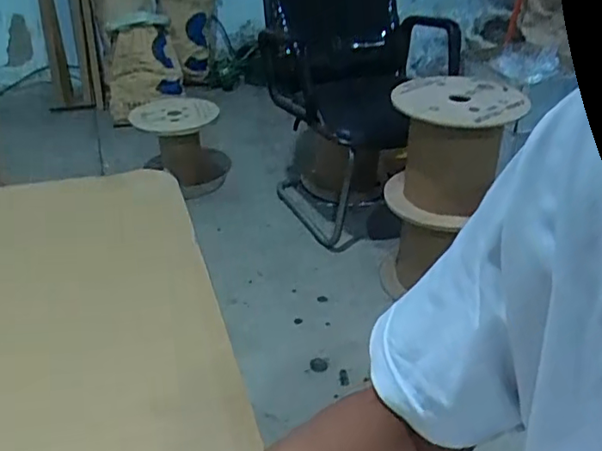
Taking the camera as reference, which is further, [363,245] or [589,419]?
[363,245]

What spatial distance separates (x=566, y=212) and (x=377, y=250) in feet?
5.816

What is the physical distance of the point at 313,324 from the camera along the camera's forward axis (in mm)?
1753

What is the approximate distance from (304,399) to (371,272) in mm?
587

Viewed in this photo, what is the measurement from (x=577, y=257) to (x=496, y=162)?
147.8 cm

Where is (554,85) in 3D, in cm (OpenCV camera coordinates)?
(73.6, -40.6, 170.6)

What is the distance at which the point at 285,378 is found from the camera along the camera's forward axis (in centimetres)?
156.1

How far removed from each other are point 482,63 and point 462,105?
501 millimetres

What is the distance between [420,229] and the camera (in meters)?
1.716

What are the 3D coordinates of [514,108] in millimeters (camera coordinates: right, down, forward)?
(540, -295, 1483)

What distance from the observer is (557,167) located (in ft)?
0.956

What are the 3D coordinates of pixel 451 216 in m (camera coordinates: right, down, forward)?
(0.434, -0.026, 1.686)

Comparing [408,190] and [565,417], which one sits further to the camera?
[408,190]

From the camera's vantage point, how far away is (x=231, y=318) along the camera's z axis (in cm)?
176.5

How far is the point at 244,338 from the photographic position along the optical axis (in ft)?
5.514

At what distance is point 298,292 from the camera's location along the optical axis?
1.901m

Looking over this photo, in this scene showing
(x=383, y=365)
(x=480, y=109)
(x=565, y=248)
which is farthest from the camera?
(x=480, y=109)

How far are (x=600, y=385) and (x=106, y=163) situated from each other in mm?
2573

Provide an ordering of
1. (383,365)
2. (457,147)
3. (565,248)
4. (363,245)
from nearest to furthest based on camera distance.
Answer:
(565,248) < (383,365) < (457,147) < (363,245)

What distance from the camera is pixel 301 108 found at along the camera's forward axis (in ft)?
6.566

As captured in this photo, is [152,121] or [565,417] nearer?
[565,417]

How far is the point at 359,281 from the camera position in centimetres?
192.8

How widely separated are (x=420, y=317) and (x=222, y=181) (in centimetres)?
225.9
